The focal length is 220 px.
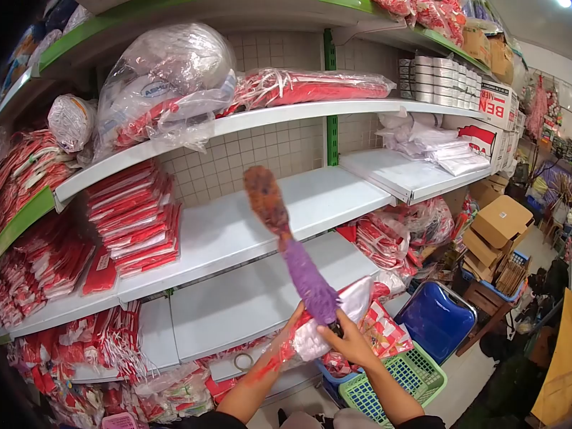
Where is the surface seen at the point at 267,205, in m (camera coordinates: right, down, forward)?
(-0.035, -0.018, 0.431)

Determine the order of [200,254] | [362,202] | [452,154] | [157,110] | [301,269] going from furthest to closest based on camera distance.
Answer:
[452,154] > [362,202] > [200,254] > [301,269] > [157,110]

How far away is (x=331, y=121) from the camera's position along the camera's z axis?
834mm

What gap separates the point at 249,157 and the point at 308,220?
0.365 m

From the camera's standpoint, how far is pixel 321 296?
37.4 centimetres

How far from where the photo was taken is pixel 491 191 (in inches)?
44.14

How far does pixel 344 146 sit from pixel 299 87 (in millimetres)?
601

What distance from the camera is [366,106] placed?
48.0cm

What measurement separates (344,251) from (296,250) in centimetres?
60.3

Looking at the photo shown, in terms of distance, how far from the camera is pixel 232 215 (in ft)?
2.209

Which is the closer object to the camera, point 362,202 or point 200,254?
point 200,254

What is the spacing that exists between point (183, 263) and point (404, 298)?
1474 mm

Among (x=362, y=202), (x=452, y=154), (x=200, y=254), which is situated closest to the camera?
(x=200, y=254)

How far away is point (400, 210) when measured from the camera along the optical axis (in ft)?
3.403

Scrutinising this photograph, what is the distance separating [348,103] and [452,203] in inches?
50.39

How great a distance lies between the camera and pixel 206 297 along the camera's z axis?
2.746 ft

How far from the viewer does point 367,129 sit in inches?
37.26

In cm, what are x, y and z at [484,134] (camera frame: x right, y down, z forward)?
(122.9, -51.7, 88.6)

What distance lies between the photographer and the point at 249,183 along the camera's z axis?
0.460m

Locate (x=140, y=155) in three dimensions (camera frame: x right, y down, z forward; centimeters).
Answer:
(-26.6, -10.5, 32.3)

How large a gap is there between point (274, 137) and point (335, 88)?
36.4 cm

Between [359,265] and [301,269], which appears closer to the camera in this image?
[301,269]

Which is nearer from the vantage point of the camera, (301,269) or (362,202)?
(301,269)
